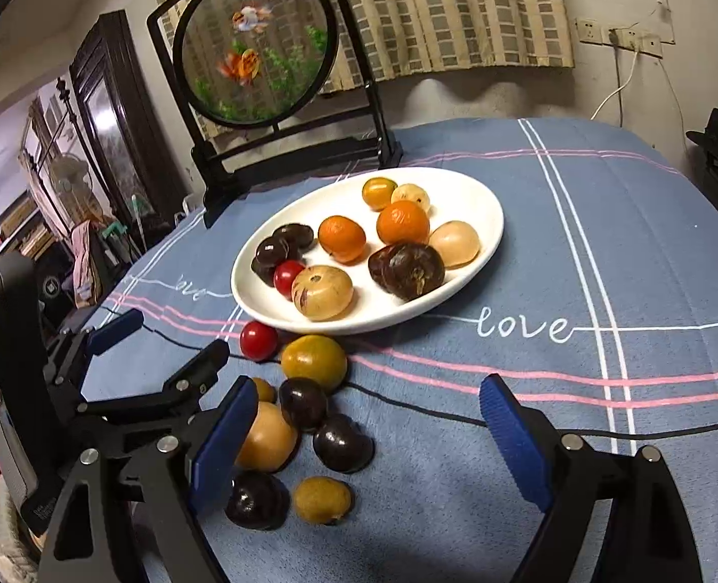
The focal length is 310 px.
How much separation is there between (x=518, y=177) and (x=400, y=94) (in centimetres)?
81.8

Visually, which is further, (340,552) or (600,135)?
(600,135)

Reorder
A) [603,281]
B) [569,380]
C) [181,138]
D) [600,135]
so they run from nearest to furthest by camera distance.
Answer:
[569,380] < [603,281] < [600,135] < [181,138]

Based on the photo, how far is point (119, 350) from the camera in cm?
31.2

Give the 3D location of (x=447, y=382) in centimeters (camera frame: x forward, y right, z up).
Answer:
(17.6, 5.3, -5.5)

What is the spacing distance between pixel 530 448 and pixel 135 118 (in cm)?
179.2

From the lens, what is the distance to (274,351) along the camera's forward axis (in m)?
0.239

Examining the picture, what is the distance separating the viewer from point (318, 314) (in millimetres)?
220

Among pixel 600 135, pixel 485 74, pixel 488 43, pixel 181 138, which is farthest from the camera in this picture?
pixel 181 138

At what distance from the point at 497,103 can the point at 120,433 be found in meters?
1.144

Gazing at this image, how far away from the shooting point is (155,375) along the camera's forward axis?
258mm

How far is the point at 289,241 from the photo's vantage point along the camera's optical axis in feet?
0.997

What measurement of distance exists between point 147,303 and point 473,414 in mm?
423

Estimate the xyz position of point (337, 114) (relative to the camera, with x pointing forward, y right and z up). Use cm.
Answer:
(41.5, -3.4, 26.6)

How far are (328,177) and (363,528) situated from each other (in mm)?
495

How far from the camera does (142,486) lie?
5.0 centimetres

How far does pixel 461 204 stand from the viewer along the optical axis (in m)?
0.292

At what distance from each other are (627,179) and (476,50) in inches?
29.16

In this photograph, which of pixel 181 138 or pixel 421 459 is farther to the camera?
pixel 181 138

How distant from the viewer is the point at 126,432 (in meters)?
0.096

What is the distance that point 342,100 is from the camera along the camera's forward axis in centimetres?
98.4

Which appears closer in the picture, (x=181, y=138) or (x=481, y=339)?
(x=481, y=339)

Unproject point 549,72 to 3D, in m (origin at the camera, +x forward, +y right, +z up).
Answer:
(0.666, 0.597, 0.706)
